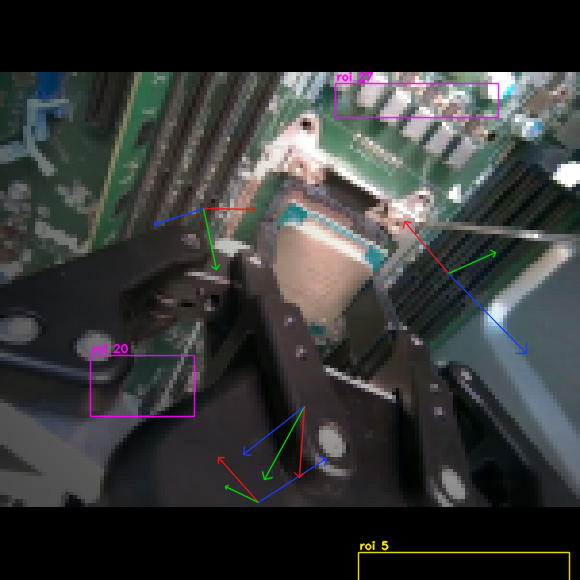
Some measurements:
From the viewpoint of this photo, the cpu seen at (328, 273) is 15.0 centimetres away.
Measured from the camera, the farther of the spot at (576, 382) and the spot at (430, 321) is the spot at (430, 321).
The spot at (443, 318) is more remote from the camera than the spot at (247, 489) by 13.1 centimetres.
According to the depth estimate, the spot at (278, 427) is 6.4 centimetres from the camera.
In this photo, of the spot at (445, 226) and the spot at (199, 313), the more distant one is the spot at (445, 226).
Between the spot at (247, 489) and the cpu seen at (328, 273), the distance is 10.6 centimetres.
